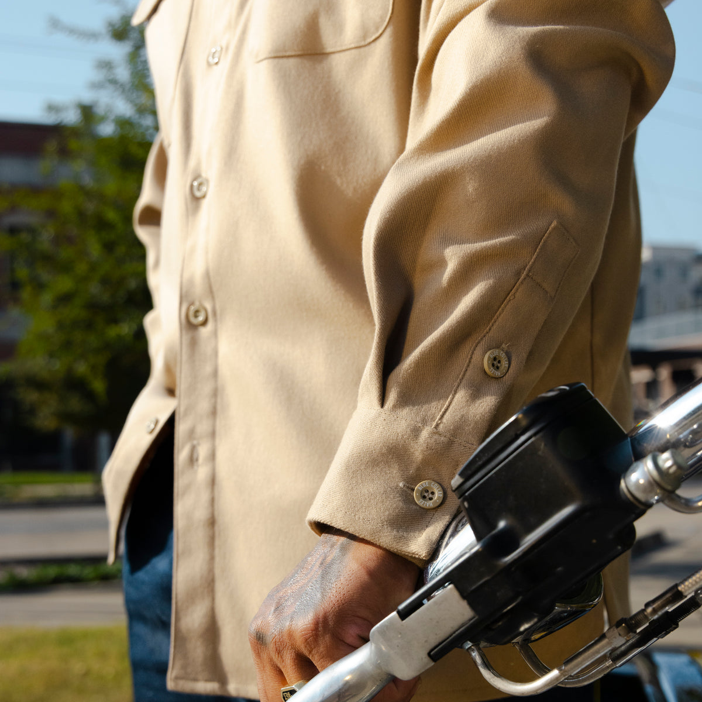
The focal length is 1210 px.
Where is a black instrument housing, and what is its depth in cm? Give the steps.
Pixel: (537, 515)
Endpoints: (438, 659), (598, 401)
Size in pixels = √((598 - 438)² + (659 - 401)²) = 304 px
Real size ≈ 14.5 cm
Depth = focal length × real size / size in pixels = 1210 × 14.5 / 304 = 57.7 cm
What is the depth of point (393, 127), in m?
0.851
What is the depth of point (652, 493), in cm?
55.2
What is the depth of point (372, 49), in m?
0.861
